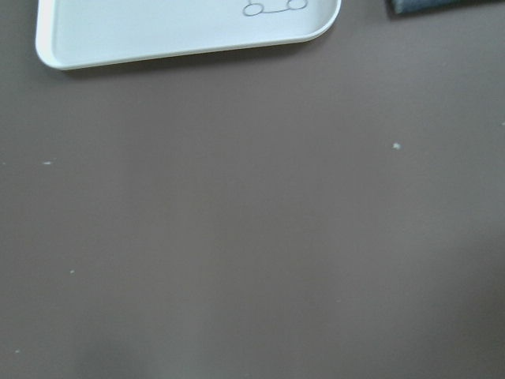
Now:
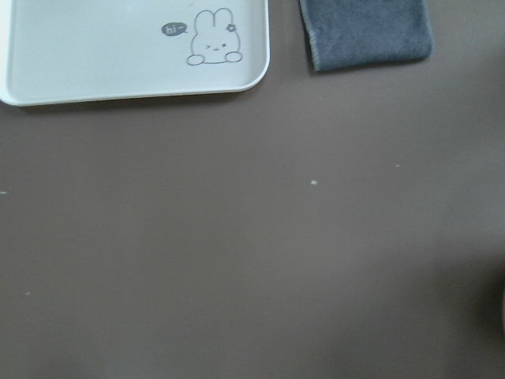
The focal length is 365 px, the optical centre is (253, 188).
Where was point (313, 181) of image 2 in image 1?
[396, 145]
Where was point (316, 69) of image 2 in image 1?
[398, 10]
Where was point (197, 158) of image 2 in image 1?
[256, 120]
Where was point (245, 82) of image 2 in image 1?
[311, 31]
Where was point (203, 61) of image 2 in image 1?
[262, 10]
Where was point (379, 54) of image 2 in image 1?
out of view
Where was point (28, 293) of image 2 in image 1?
[71, 271]
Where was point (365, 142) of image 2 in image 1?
[461, 96]
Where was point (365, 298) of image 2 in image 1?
[464, 286]
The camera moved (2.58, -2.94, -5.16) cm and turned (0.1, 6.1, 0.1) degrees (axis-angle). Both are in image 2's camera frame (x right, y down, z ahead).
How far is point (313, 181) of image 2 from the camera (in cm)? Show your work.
Match in image 1: (396, 145)
Lens distortion: small
With the camera's turn undone = (396, 145) rotated by (-0.1, -6.1, -0.1) degrees = (353, 147)
Shift in x = 353 - 313 = 40 px
Pixels from centre = 353 - 253 = 100 px
Depth = (focal length · move right - pixels from centre · move ahead) / shift = (365 · 2.58 - 100 · (-5.16)) / 40 = (941.7 - (-516)) / 40 = 1457.7 / 40 = 36.4 cm
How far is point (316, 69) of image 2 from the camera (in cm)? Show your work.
Match in image 1: (398, 10)
Lens distortion: small
With the camera's turn undone = (398, 10) rotated by (-0.1, -6.1, -0.1) degrees = (354, 17)
Shift in y = 17 - 69 = -52 px
Pixels from centre = 17 - 188 = -171 px
Depth = (focal length · move down - pixels from centre · move ahead) / shift = (365 · (-2.94) - (-171) · (-5.16)) / (-52) = (-1073.1 - 882.36) / (-52) = -1955.46 / (-52) = 37.6 cm
